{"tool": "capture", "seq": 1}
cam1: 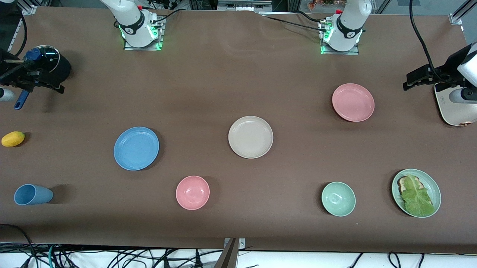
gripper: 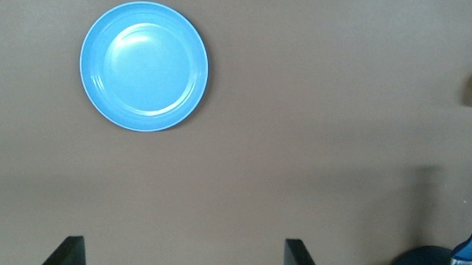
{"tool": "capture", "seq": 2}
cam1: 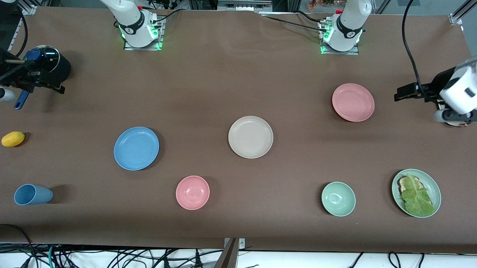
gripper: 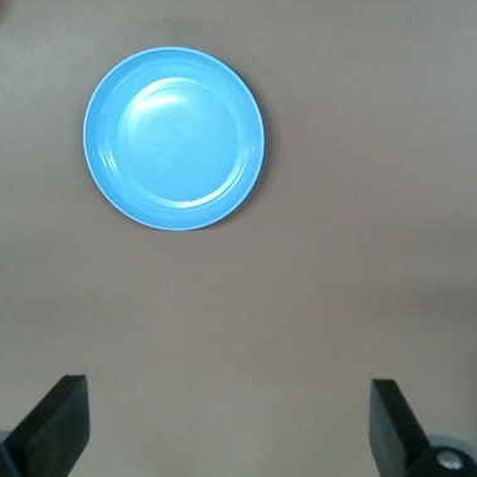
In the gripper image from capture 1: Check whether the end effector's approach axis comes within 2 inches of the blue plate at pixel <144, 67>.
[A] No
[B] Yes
A
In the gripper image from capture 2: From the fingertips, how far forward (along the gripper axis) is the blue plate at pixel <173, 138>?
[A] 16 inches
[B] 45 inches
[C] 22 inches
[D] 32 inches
A
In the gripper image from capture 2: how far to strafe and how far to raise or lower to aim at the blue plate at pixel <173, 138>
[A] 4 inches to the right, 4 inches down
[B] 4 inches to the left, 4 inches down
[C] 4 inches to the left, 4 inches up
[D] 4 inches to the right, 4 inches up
C
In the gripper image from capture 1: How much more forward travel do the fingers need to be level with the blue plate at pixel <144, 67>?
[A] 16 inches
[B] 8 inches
A
